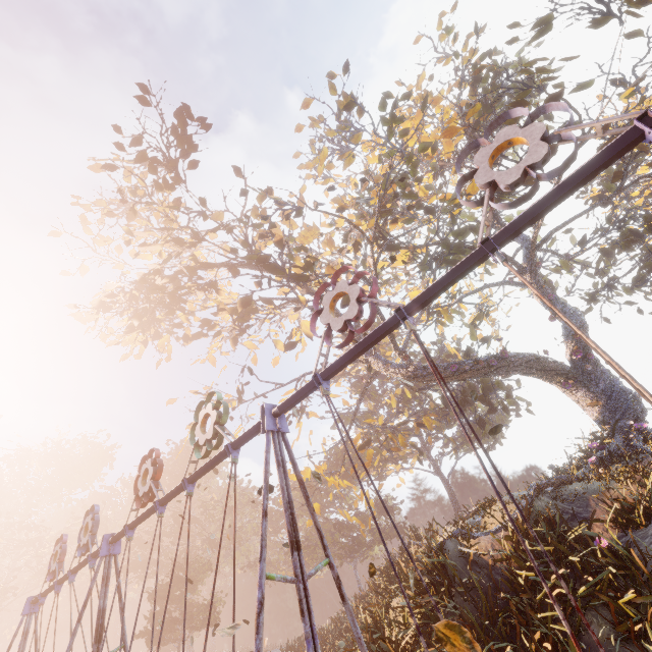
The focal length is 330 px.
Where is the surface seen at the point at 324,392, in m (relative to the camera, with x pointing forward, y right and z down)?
(4.14, -0.02, 0.85)

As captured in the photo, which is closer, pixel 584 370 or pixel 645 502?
pixel 645 502

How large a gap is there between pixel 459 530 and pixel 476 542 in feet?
1.72

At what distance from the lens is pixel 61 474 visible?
5300cm

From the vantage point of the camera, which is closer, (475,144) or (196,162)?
(475,144)

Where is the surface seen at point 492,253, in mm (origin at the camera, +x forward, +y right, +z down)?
(3230, 1651, -722)

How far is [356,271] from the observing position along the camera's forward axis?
4.47 meters

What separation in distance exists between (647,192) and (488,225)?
36.5m

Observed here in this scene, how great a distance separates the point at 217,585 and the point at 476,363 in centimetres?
7106

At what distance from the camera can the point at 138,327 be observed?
2131cm

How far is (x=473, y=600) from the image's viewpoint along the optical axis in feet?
25.4

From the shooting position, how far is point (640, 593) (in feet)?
21.1

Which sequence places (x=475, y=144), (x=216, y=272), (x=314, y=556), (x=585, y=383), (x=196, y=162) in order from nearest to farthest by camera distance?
(x=475, y=144) → (x=585, y=383) → (x=196, y=162) → (x=216, y=272) → (x=314, y=556)

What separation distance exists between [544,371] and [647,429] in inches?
154

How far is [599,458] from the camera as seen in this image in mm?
11836

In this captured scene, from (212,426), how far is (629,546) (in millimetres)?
9988

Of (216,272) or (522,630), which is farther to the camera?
(216,272)

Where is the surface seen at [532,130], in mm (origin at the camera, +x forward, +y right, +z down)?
(3266, 2067, -1954)

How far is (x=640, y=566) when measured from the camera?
253 inches

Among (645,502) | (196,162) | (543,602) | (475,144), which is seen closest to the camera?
(475,144)

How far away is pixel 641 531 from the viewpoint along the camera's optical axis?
26.0 ft

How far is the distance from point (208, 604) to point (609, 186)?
43890 millimetres

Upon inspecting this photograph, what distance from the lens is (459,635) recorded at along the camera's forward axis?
243 centimetres
